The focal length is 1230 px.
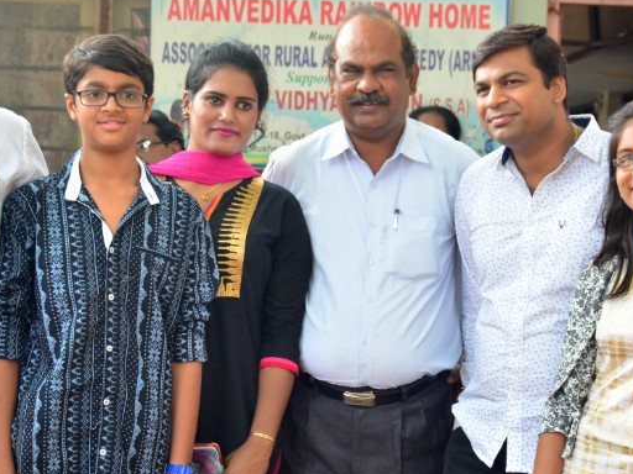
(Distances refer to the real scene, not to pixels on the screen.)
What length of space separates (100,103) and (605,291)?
1.32 m

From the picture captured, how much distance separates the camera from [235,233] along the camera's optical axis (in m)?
3.23

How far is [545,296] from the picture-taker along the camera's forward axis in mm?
3164

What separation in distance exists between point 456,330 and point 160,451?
935mm

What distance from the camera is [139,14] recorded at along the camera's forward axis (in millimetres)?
7037

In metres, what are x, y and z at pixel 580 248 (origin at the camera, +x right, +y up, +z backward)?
(0.68, -0.03, -3.16)

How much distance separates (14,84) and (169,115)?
0.97 meters

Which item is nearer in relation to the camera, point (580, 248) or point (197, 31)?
point (580, 248)

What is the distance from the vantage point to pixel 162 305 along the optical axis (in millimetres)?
3007

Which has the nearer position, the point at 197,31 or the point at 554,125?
the point at 554,125

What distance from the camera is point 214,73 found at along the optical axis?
3226 mm

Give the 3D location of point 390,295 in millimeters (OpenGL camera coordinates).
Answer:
(197, -157, -3274)

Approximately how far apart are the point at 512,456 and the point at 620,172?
772 millimetres

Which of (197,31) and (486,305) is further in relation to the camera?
(197,31)

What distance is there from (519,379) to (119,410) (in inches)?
40.4

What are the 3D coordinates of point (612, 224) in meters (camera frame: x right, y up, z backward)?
(0.75, 0.03, -3.11)

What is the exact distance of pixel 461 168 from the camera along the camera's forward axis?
349cm

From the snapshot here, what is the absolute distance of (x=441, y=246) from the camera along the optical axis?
337 centimetres

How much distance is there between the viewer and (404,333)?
3.26 m

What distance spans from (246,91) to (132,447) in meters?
0.98

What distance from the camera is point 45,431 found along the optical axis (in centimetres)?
286
